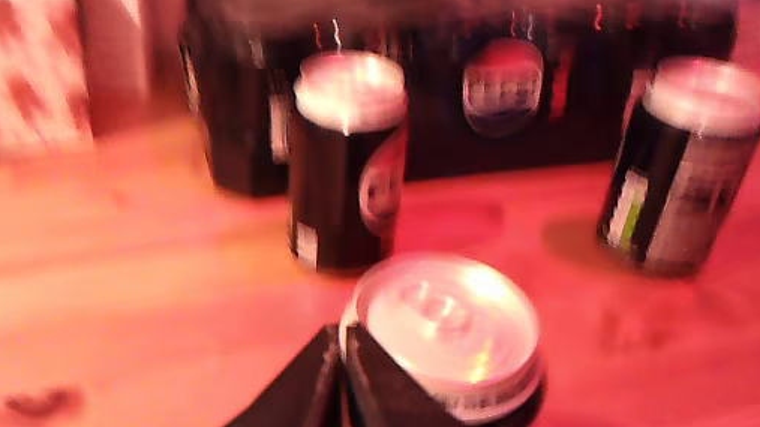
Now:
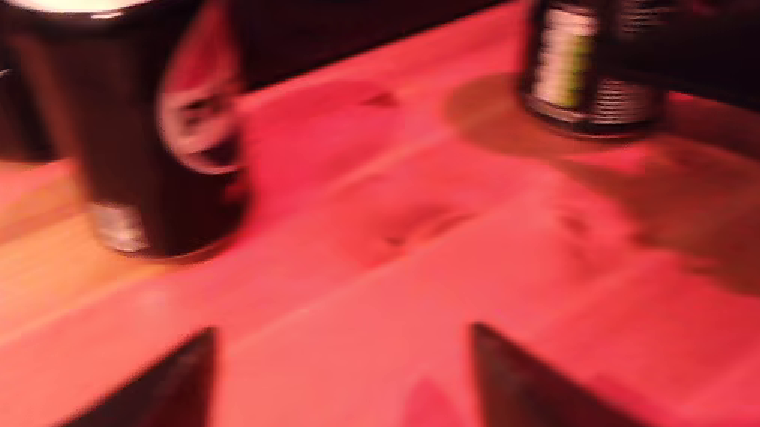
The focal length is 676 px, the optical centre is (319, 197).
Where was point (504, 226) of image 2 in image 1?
[563, 311]
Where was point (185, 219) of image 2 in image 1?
[351, 252]
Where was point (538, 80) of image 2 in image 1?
[611, 220]
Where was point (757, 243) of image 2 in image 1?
[745, 364]
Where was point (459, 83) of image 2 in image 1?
[555, 211]
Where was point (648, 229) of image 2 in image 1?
[669, 336]
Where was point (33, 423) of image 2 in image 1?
[240, 348]
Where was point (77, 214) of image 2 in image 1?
[275, 238]
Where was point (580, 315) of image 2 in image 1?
[601, 376]
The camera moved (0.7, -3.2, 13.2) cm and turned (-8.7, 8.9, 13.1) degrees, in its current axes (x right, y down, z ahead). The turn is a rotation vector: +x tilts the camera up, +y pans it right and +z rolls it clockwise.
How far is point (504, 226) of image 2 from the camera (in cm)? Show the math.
Match in image 1: (563, 311)
Lens distortion: small
With the camera's turn undone = (563, 311) rotated by (8.7, -8.9, -13.1) degrees = (456, 162)
Parallax in y = 162 - 226 = -64 px
Pixels from centre = 162 - 197 = -35 px
Depth = (focal length * move down - pixels from centre * move ahead) / parallax = (676 * (-3.2) - (-35) * 13.2) / (-64) = (-2163.2 - (-462)) / (-64) = -1701.2 / (-64) = 26.6 cm
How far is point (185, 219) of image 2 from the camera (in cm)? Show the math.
Match in image 1: (351, 252)
Lens distortion: small
With the camera's turn undone = (351, 252) rotated by (8.7, -8.9, -13.1) degrees = (246, 153)
Parallax in y = 153 - 219 = -66 px
Pixels from centre = 153 - 197 = -44 px
Depth = (focal length * move down - pixels from centre * move ahead) / parallax = (676 * (-3.2) - (-44) * 13.2) / (-66) = (-2163.2 - (-580.8)) / (-66) = -1582.4 / (-66) = 24.0 cm
